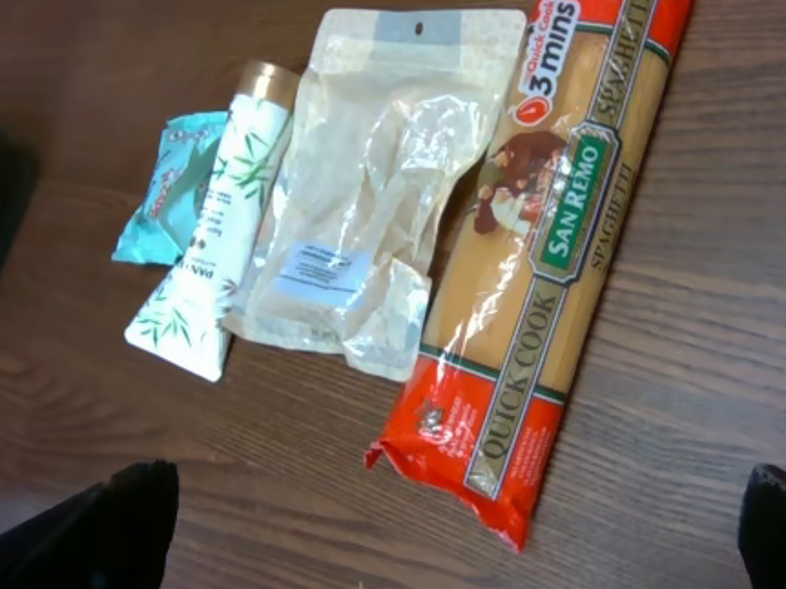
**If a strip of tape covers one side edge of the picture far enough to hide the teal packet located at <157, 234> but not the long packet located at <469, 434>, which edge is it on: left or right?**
left

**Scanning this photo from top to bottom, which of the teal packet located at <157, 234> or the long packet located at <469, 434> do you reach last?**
the long packet

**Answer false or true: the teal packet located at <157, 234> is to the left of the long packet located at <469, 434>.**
true

